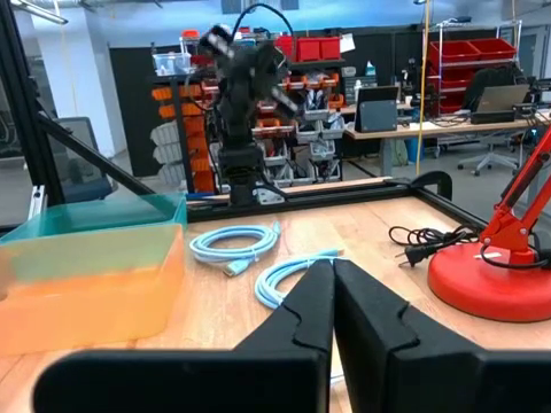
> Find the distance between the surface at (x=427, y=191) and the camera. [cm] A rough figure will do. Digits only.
77
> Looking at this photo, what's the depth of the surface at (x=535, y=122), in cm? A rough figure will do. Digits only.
234
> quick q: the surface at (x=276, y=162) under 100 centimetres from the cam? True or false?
False.
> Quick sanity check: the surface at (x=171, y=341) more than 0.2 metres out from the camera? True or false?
True.
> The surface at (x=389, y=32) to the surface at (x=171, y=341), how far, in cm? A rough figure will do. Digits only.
500
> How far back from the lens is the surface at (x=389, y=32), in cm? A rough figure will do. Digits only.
456
